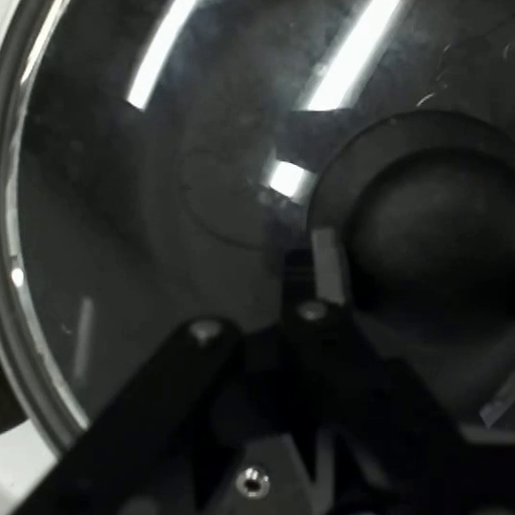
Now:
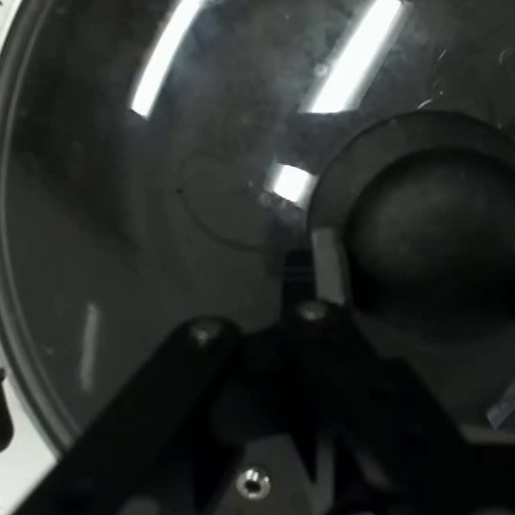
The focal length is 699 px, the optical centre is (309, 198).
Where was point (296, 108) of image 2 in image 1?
[293, 106]
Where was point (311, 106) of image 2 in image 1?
[308, 103]
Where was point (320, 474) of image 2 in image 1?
on the gripper
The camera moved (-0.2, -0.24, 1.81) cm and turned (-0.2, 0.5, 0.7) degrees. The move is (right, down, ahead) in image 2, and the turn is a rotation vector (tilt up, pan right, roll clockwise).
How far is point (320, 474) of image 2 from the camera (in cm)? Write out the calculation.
Same point in image 1: it moves with the camera, so can't triangulate
Depth ≈ 11.1 cm
